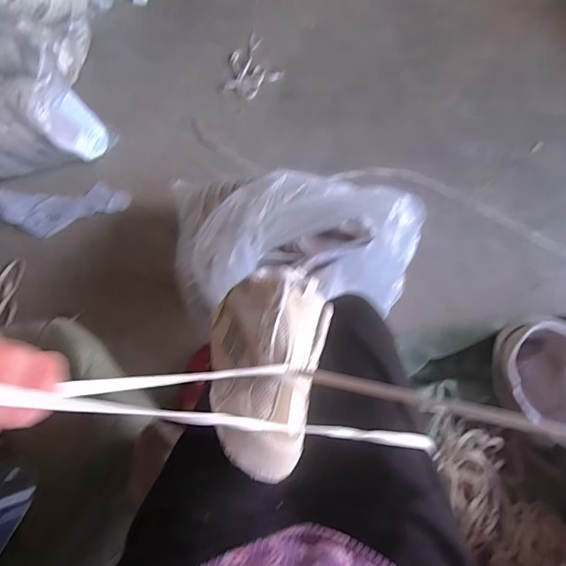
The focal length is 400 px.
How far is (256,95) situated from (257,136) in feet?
0.543

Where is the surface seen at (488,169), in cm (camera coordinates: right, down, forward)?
(55.7, -30.7, 107.4)

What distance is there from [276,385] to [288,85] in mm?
1088

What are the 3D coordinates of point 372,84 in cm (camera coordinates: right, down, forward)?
(27.5, -61.4, 122.5)

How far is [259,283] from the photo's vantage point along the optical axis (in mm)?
451

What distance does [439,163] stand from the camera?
1.091m

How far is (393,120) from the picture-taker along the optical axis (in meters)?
1.160

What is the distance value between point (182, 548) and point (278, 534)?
3.12 inches

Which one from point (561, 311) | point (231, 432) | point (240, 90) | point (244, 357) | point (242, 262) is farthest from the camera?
point (240, 90)

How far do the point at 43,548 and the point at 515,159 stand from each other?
1.318 meters

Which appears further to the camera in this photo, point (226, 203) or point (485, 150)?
point (485, 150)

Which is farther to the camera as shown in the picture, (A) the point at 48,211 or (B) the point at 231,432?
(A) the point at 48,211

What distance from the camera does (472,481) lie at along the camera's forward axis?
0.674 m

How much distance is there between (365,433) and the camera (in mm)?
309

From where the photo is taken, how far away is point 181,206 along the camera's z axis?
88.1 centimetres

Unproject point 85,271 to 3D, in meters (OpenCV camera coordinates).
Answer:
(-0.460, -0.027, 0.926)

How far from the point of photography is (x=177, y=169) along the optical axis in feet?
3.488

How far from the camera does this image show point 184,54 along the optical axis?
1253mm

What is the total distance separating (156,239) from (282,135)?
45.9cm

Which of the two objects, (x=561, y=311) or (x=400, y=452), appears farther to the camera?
(x=561, y=311)

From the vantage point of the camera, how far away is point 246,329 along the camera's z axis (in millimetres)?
418

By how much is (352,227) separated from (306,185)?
14.1cm

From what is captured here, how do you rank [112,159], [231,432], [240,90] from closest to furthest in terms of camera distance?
[231,432]
[112,159]
[240,90]
